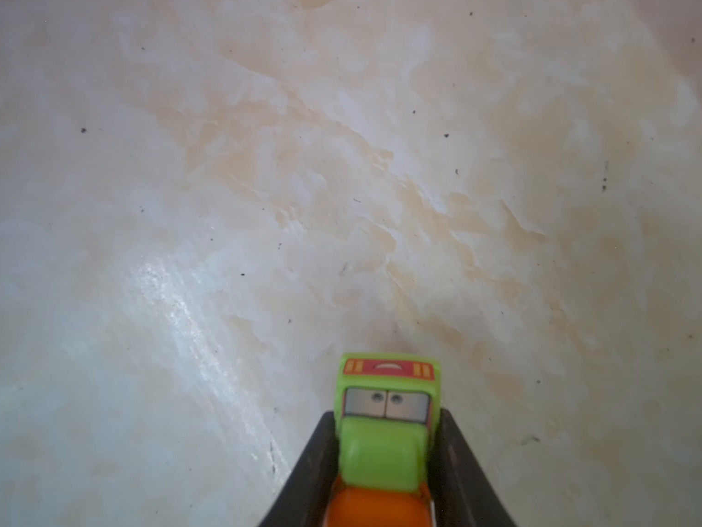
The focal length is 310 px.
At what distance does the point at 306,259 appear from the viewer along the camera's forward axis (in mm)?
138

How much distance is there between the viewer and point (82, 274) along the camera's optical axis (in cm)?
14.0

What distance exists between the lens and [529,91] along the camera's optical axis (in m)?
0.14

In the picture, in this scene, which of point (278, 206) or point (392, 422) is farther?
point (278, 206)

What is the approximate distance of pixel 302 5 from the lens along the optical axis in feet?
0.46

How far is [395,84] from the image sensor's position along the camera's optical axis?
0.454 feet

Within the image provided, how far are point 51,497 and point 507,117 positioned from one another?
24.3cm

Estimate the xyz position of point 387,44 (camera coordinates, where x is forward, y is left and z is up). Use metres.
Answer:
(0.139, -0.017, 0.096)

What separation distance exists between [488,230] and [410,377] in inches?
3.33

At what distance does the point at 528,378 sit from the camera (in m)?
0.14

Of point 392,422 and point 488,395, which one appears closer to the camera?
point 392,422

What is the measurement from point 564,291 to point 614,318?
27 millimetres

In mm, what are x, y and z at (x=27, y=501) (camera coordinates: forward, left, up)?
(138, 124, -86)

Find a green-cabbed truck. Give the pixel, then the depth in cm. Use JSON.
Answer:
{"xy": [386, 446], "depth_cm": 7.0}

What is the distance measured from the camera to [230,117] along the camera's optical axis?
0.14m

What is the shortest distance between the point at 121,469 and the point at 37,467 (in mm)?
31

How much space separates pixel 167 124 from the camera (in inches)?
5.52

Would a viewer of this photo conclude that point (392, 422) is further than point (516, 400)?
No
